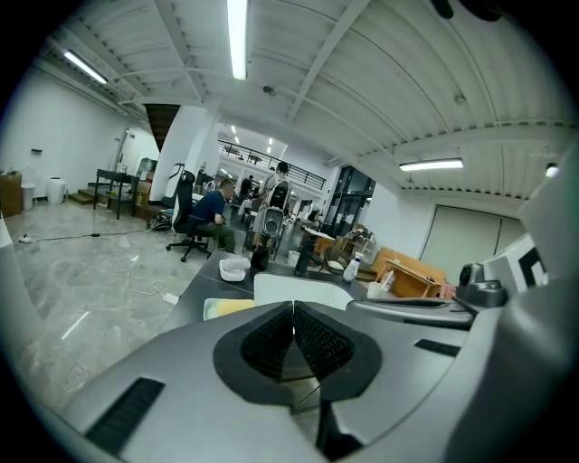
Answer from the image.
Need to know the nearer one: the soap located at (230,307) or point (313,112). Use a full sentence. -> Checking the soap located at (230,307) against point (313,112), the one with less depth is the soap located at (230,307).
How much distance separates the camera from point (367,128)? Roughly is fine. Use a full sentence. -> From the viewpoint of this photo, point (367,128) is 1.9 metres away.
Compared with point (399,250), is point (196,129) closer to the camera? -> yes
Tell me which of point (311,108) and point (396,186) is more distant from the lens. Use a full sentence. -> Of point (311,108) and point (396,186), the camera is farther from point (396,186).
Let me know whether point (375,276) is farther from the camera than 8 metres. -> no
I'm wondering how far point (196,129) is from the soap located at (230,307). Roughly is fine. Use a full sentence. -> The Euclidean distance from the soap located at (230,307) to point (196,129) measures 4.0 metres.
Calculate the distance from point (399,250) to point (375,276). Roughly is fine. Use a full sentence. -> The 3D distance between point (399,250) and point (375,276) comes to 1.0 metres.
